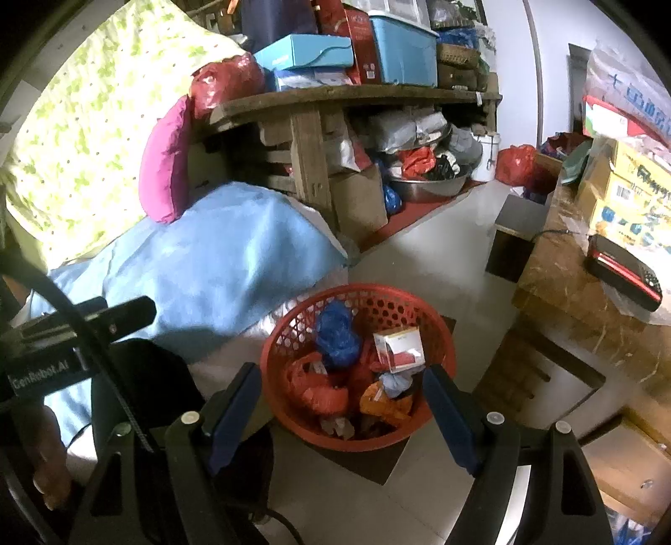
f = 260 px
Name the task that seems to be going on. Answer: Sorting or picking up household items
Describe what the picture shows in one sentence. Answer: A cluttered room is seen from behind an open gripper, with a red basket of bags and a small box on the floor, a bed with a blue sheet on the left, and a brown table on the right.
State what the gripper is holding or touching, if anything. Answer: The gripper's jaws are open and it isn't holding anything.
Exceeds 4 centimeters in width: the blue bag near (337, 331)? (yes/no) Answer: yes
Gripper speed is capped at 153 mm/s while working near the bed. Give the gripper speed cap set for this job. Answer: 153 mm/s
